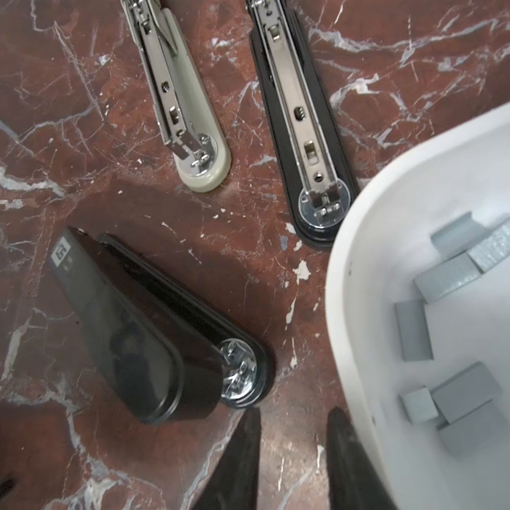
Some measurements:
end effector approach distance the closed black stapler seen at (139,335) ... 24 mm
end effector tip to the white bin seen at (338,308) distance ... 38 mm
alignment offset from the gripper axis to the closed black stapler ... left by 56 mm / up by 13 mm
